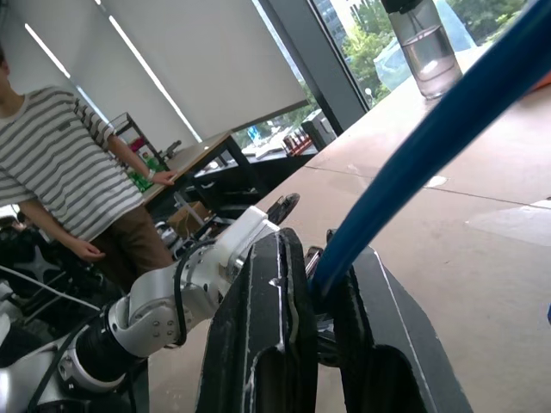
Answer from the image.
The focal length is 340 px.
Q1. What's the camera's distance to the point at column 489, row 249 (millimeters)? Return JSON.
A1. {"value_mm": 276}

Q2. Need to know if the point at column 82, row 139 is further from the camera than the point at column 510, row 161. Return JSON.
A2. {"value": true}

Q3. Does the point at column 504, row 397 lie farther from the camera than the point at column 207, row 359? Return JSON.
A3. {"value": true}

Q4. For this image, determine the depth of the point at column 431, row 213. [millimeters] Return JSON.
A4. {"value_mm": 350}

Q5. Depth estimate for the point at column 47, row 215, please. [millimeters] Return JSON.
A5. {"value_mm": 1387}

